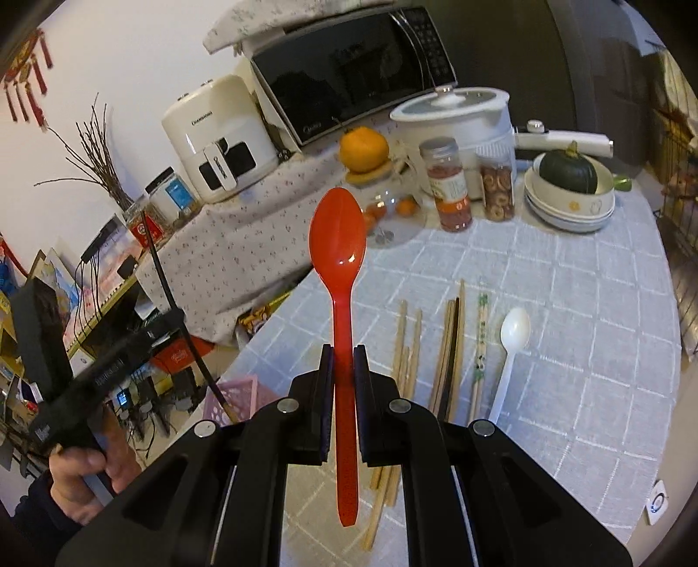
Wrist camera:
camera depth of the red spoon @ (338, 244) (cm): 13.4
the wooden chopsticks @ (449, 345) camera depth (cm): 28.8
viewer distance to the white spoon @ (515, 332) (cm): 25.7
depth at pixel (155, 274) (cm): 60.8
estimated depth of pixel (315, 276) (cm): 48.5
